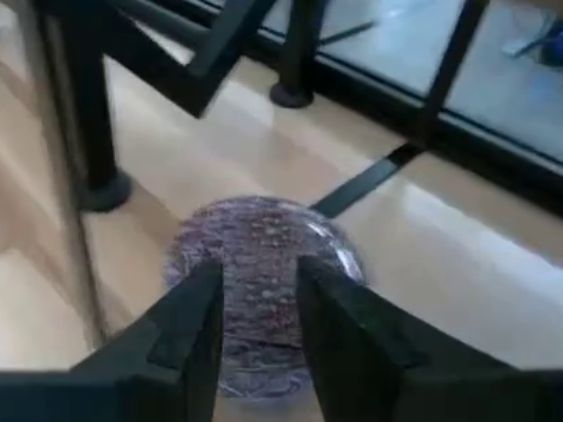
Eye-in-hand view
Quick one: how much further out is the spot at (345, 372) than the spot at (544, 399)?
39 mm
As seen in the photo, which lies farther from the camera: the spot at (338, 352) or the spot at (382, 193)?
the spot at (382, 193)
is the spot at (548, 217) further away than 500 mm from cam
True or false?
false
